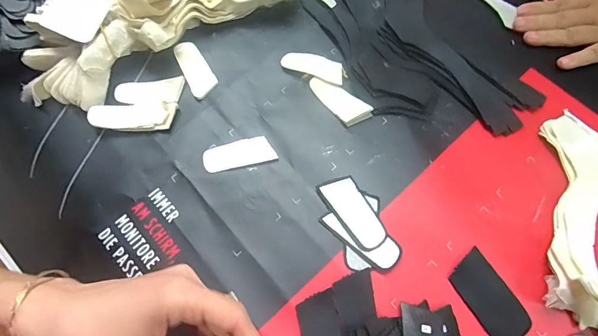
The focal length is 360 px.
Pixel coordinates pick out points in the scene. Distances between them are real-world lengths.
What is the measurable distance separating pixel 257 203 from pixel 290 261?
6.1cm

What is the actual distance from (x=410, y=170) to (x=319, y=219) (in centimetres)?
9.8

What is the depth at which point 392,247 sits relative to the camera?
0.315 metres

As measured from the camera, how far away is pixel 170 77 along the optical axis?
0.386 metres

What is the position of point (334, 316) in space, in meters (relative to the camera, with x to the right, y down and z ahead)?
(0.029, 0.124, 0.303)

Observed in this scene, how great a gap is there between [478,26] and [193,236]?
36.4cm

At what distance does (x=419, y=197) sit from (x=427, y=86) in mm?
118

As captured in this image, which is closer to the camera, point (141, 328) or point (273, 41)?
point (141, 328)

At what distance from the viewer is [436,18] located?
380 mm

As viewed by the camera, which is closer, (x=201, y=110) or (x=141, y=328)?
(x=141, y=328)

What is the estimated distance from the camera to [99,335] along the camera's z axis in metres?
0.212

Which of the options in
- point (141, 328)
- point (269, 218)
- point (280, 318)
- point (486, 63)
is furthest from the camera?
point (486, 63)

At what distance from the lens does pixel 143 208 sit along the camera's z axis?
0.341 meters

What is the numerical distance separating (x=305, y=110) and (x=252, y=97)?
2.27 inches

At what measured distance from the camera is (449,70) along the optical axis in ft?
1.202

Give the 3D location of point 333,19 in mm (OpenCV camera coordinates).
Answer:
(38, -164, 400)

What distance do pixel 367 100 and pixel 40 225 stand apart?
356 millimetres

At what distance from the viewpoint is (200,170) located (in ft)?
1.153

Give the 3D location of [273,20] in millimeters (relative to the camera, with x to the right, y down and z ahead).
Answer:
(-29, -167, 409)

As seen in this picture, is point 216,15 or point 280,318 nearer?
point 280,318

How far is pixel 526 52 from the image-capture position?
1.256 ft

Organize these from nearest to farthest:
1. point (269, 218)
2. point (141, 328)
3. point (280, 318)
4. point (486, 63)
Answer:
point (141, 328), point (280, 318), point (269, 218), point (486, 63)

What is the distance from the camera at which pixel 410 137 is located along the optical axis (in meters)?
0.354
